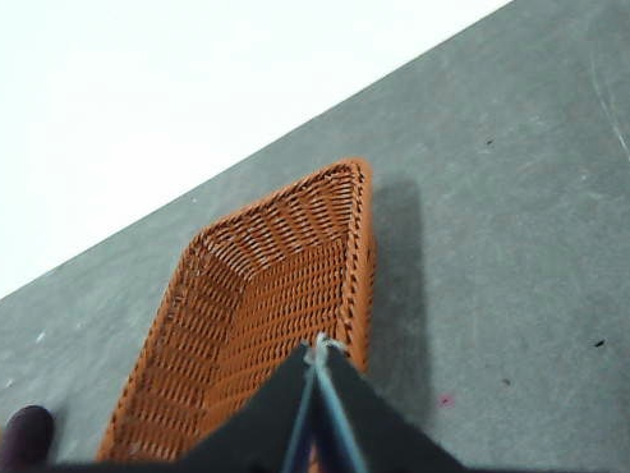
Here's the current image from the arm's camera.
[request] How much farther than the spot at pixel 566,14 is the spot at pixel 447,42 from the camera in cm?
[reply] 11.7
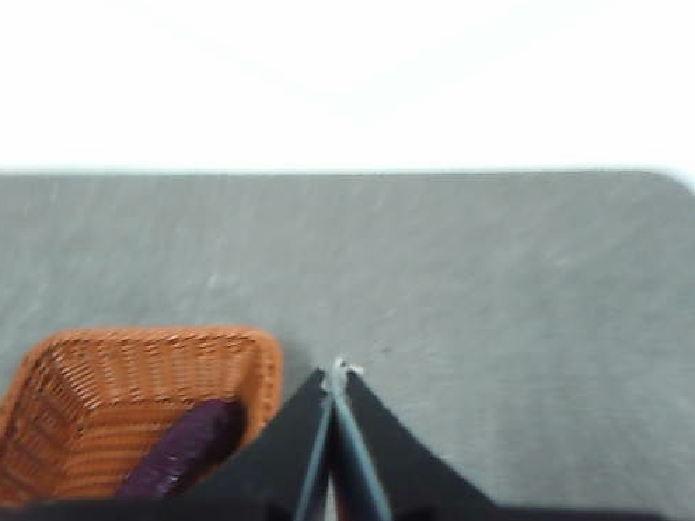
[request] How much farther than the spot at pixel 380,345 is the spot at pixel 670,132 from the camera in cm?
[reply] 15.1
